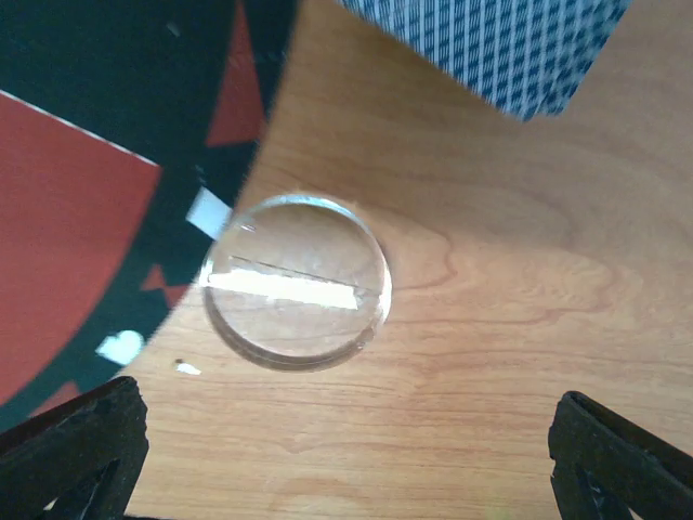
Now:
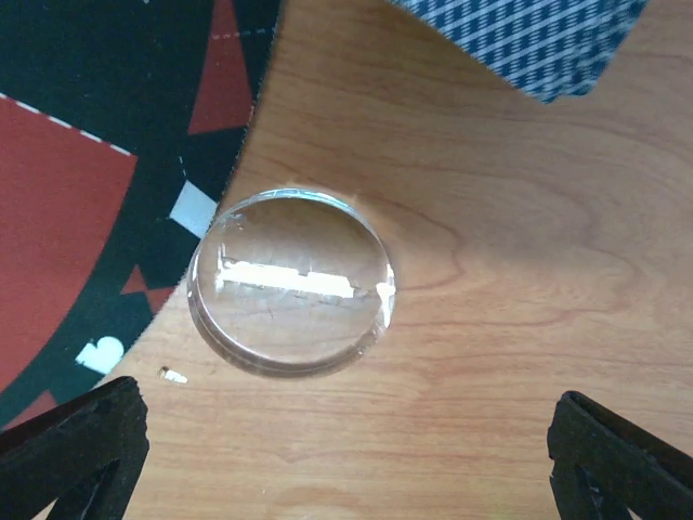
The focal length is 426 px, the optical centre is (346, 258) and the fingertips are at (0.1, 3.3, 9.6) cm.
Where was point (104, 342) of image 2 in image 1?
[125, 336]
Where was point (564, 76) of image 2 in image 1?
[539, 97]
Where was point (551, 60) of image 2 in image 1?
[527, 83]
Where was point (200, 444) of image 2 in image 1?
[210, 434]
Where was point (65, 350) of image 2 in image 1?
[88, 342]
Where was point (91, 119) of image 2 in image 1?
[120, 133]
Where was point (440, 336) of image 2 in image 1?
[434, 333]
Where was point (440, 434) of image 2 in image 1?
[435, 427]
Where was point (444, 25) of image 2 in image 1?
[431, 54]
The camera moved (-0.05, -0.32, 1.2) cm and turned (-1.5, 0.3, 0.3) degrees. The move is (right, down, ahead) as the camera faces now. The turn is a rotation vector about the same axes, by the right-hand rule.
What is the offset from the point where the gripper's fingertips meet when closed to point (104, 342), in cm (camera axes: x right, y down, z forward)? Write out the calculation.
In image 1: (125, 336)
Lens distortion: small
Without the rotation = (125, 336) rotated by (1.5, -0.3, -0.3) degrees = (124, 326)
Disparity in x = 124 - 104 = 20 px
Pixels from centre = 124 - 346 = -222 px
Depth = (focal length × move right - pixels from centre × move ahead) / disparity = (426 × (-0.05) - (-222) × 1.2) / 20 = (-21.3 - (-266.4)) / 20 = 245.1 / 20 = 12.3 cm
Right of the camera = (x - centre x) × depth / focal length = (104 - 346) × 12.3 / 426 = -7.0 cm
Down from the camera = (y - centre y) × depth / focal length = (342 - 258) × 12.3 / 426 = 2.4 cm
From the fingertips = (right, down, depth) - fingertips = (-7.0, 2.4, 12.3) - (0.1, 3.3, 9.6) = (-7.1, -0.9, 2.7) cm
Is that point where the fingertips would close? no
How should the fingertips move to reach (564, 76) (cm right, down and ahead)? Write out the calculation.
In image 1: (539, 97)
Lens distortion: small
Without the rotation = (539, 97) rotated by (1.5, -0.3, -0.3) degrees = (537, 84)
Disparity in x = 537 - 564 = -27 px
Pixels from centre = 537 - 346 = 191 px
Depth = (focal length × move right - pixels from centre × move ahead) / disparity = (426 × (-0.05) - 191 × 1.2) / (-27) = (-21.3 - 229.2) / (-27) = -250.5 / (-27) = 9.3 cm
Right of the camera = (x - centre x) × depth / focal length = (564 - 346) × 9.3 / 426 = 4.8 cm
Down from the camera = (y - centre y) × depth / focal length = (76 - 258) × 9.3 / 426 = -4.0 cm
From the fingertips = (right, down, depth) - fingertips = (4.8, -4.0, 9.3) - (0.1, 3.3, 9.6) = (4.7, -7.3, -0.3) cm
Is that point where the fingertips would close? no
